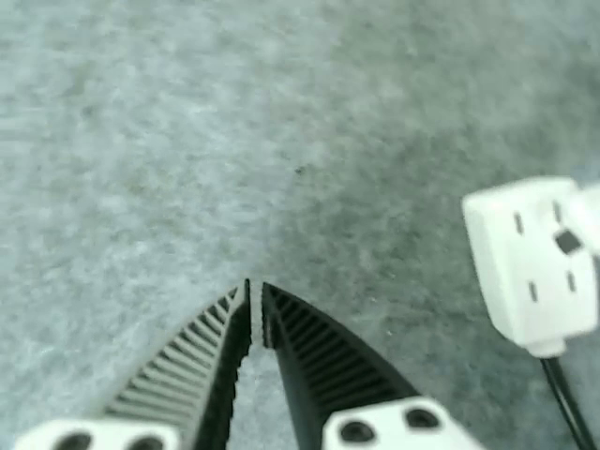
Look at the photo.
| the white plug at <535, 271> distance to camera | 129 mm |
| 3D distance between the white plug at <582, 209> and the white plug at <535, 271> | 23 mm |
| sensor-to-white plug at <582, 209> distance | 127 mm |
